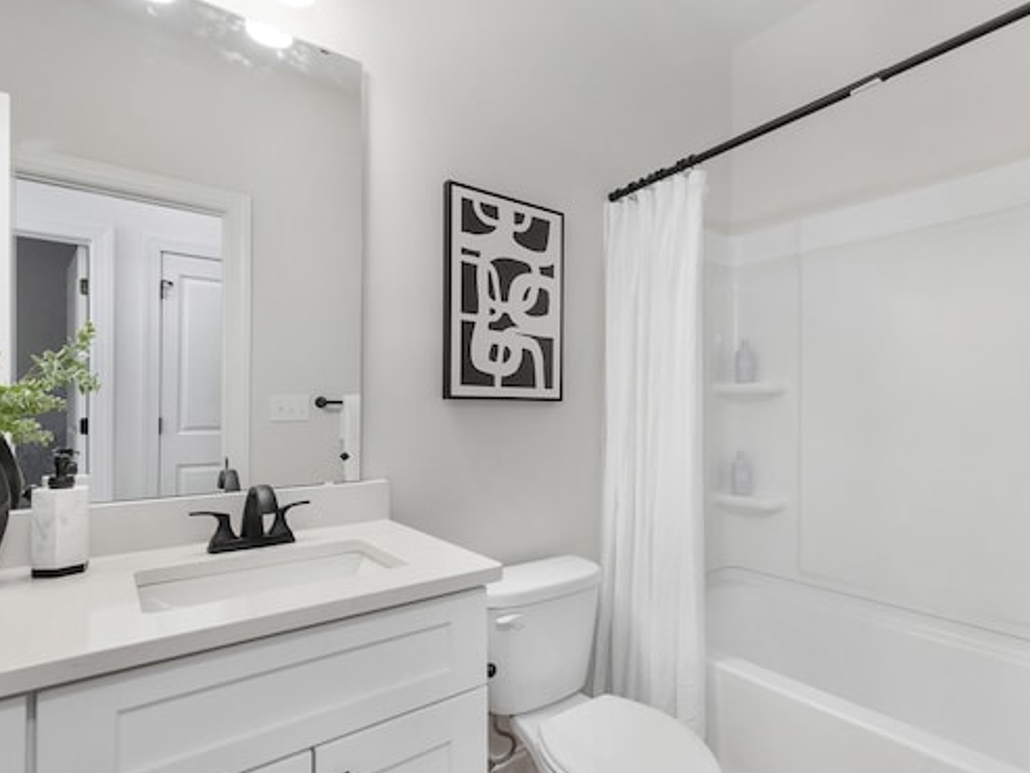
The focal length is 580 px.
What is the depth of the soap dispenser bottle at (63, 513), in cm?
103.3
